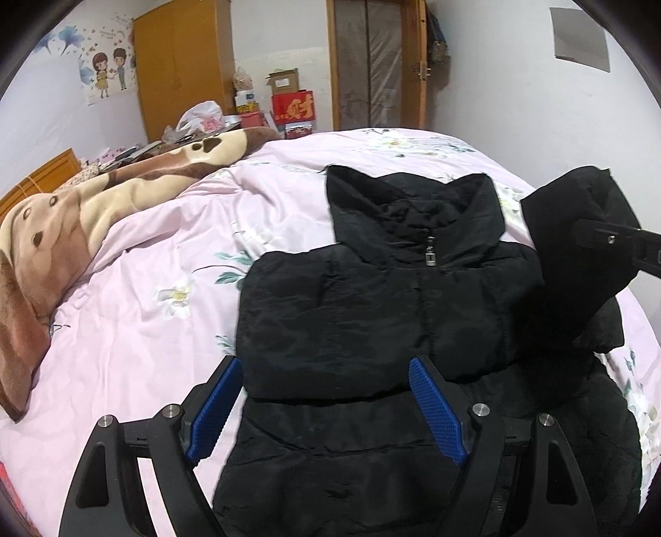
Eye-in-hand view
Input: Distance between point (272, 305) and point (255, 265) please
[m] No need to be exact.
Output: About 0.06 m apart.
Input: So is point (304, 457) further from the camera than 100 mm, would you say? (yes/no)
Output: Yes
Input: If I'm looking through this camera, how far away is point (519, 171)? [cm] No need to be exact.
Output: 113 cm.
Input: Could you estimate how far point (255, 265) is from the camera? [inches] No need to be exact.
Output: The camera is 11 in from point (255, 265).
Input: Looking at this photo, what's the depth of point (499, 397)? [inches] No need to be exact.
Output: It's 8 in away.
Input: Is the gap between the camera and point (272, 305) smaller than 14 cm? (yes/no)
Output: No
